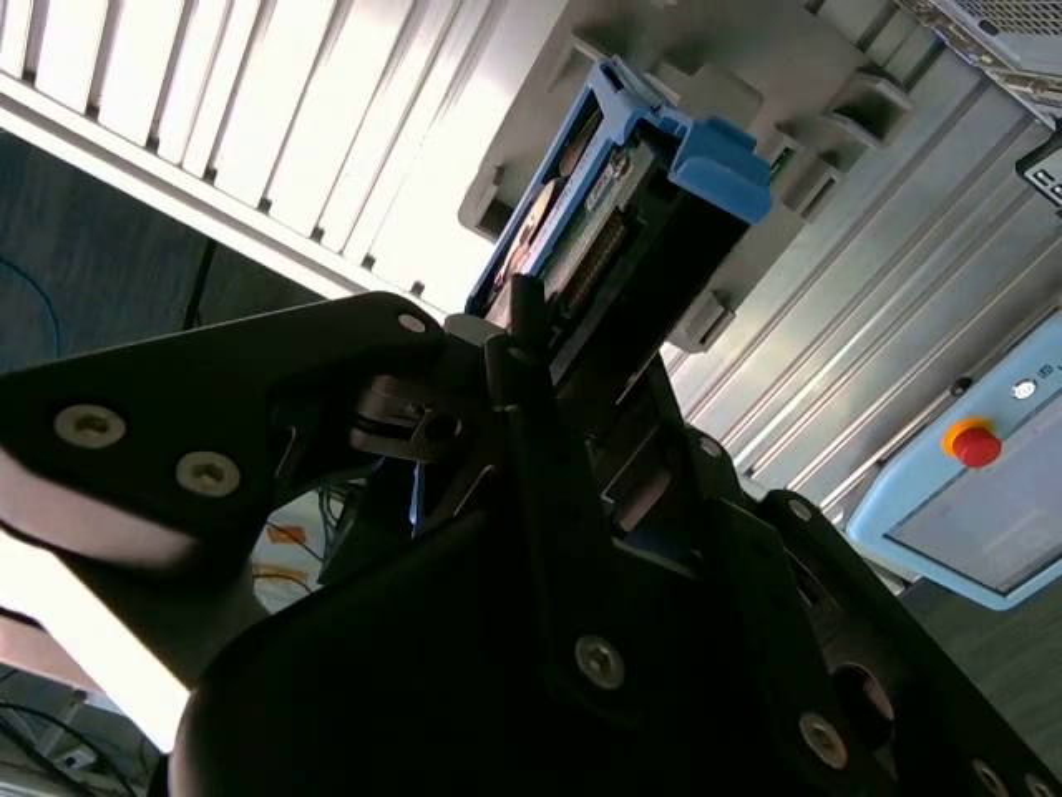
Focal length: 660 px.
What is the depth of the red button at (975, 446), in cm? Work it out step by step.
True span ≈ 3.0 cm
Opposite edges: (961, 432), (992, 463)
Span in pixels = √((992 - 961)² + (463 - 432)²) = 44 px
Depth = focal length · true span / span in pixels = 660 · 3.0 / 44 = 45.0 cm
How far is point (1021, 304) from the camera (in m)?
0.47
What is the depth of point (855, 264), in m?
0.46
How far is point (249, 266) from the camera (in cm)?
133.8
